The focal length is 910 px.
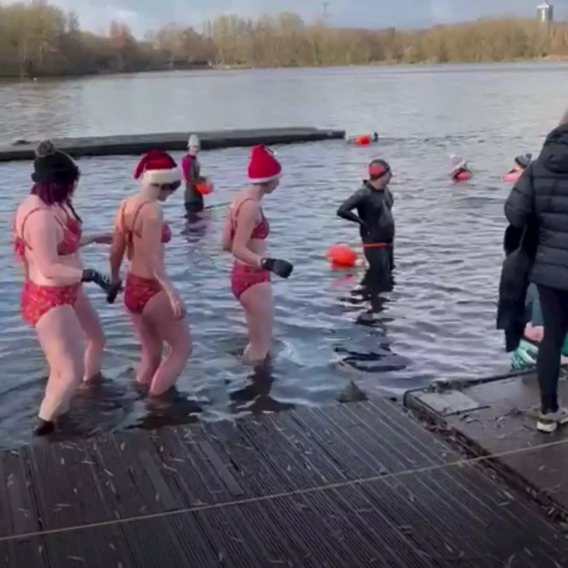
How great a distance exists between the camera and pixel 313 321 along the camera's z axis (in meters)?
9.52

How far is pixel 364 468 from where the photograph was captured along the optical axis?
4926 millimetres

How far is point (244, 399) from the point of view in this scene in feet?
23.6

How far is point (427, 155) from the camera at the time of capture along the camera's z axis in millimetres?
26906

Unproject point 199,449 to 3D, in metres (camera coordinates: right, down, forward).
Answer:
(-0.49, 0.94, 5.21)

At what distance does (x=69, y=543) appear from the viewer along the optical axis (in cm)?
420

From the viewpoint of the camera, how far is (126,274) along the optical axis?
665 cm

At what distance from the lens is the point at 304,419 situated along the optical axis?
563 cm

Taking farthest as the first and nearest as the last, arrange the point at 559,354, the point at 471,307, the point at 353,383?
1. the point at 471,307
2. the point at 353,383
3. the point at 559,354

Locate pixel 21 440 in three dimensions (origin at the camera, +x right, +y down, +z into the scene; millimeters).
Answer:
(-1832, 1093, 6363)

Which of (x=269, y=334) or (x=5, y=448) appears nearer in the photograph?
(x=5, y=448)

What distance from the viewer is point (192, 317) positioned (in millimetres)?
9672

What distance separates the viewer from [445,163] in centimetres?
2492

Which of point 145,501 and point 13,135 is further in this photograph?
point 13,135

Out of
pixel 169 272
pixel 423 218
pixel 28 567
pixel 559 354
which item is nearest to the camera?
pixel 28 567

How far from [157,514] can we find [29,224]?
6.57 ft

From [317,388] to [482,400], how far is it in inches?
81.7

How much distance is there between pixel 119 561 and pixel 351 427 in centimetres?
187

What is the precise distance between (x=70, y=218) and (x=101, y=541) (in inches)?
90.2

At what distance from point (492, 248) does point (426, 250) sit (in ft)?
3.24

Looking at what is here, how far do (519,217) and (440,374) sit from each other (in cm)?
325

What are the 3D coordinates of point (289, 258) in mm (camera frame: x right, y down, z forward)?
(77, -356, 12727)

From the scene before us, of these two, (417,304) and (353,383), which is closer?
(353,383)
